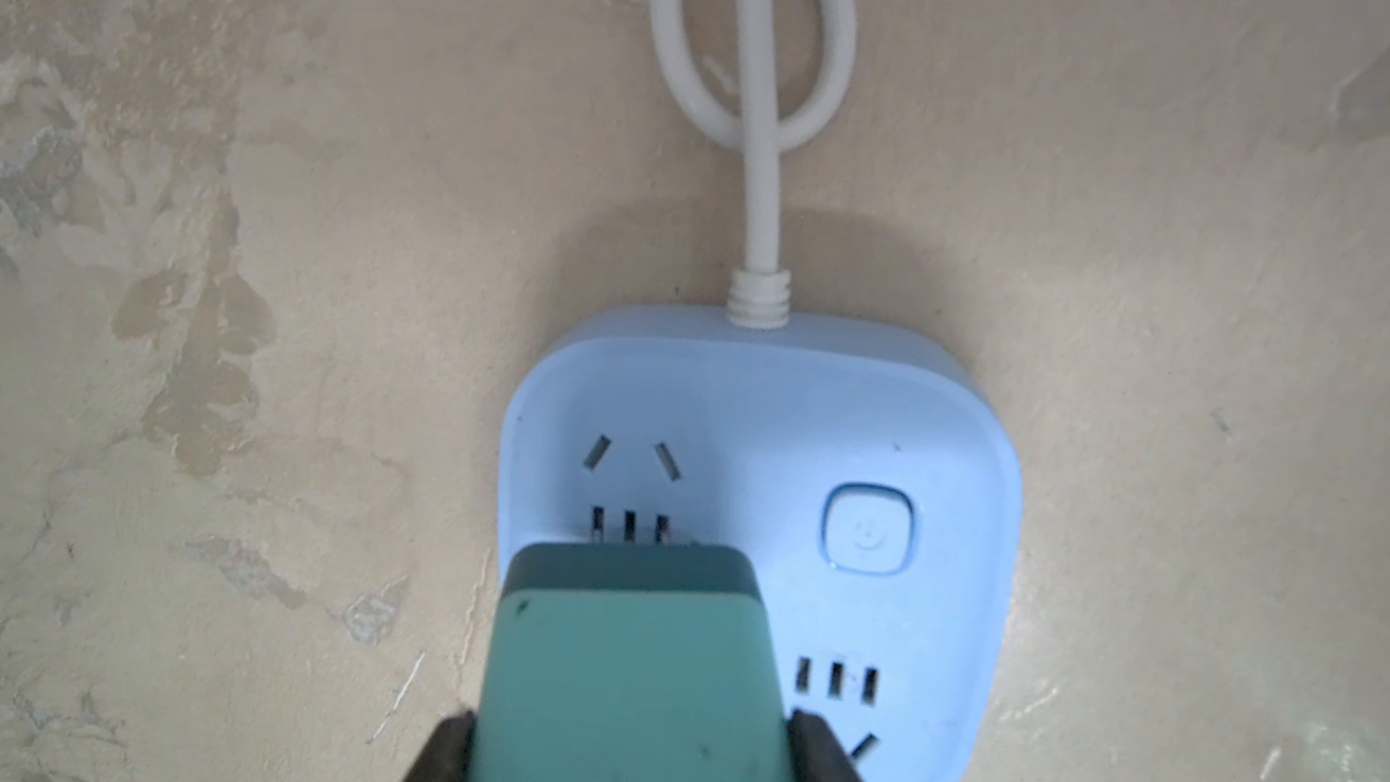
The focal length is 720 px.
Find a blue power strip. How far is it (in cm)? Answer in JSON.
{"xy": [930, 416], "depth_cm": 12.2}
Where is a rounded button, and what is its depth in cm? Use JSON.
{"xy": [867, 530], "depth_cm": 12.7}
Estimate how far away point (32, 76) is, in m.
0.174
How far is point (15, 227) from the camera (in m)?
0.188
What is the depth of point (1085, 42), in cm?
12.8
